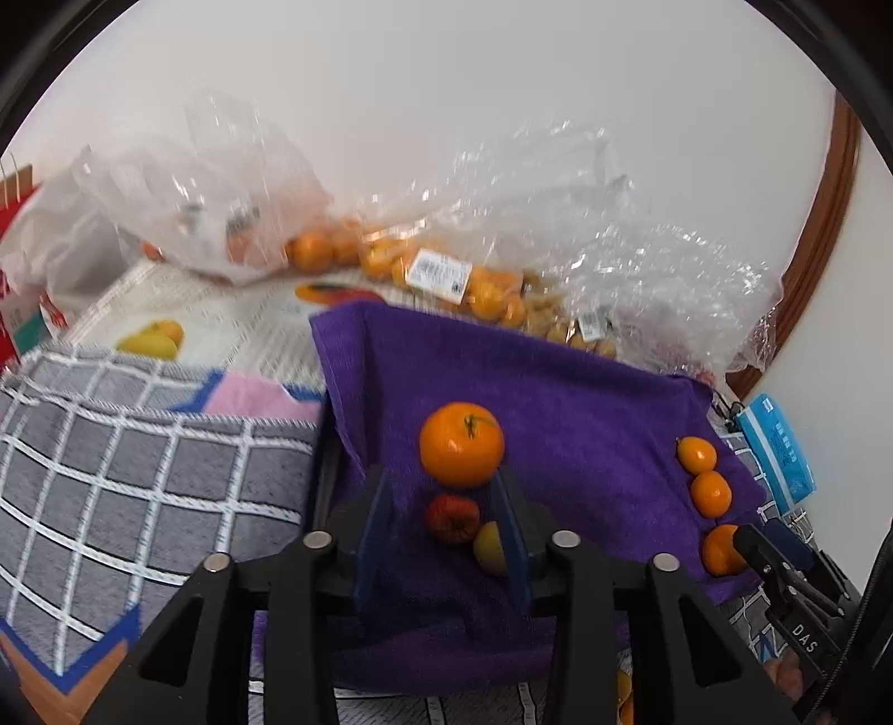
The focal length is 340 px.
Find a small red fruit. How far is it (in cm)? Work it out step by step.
Position in the image: (452, 517)
Endpoints: (425, 511), (480, 528)
Size in pixels = sqrt((480 - 425)**2 + (528 - 511)**2) = 58 px
Real size ~ 2.5 cm
Depth = focal length * real size / size in pixels = 340 * 2.5 / 58 = 14.7 cm
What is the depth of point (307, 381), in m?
0.199
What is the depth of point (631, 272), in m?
0.296
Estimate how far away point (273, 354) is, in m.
0.205
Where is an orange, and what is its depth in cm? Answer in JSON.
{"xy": [461, 443], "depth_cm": 15.3}
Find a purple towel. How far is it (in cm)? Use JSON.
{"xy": [586, 402], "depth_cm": 26.2}
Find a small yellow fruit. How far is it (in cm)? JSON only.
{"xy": [488, 546], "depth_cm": 13.4}
